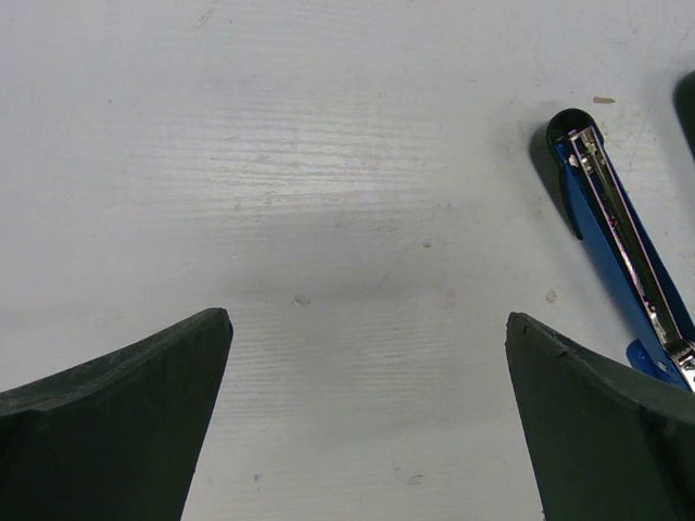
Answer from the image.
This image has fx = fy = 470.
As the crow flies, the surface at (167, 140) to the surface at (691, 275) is 29.4 cm.
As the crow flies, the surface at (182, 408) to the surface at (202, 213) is 13.6 cm.
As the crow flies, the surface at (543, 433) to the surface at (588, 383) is 3.1 cm.
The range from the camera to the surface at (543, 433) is 11.0 cm.
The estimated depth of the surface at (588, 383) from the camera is 8.6 cm.
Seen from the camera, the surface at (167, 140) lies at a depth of 23.2 cm.
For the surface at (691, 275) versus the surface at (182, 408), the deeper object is the surface at (691, 275).
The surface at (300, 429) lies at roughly 25.0 cm from the camera.
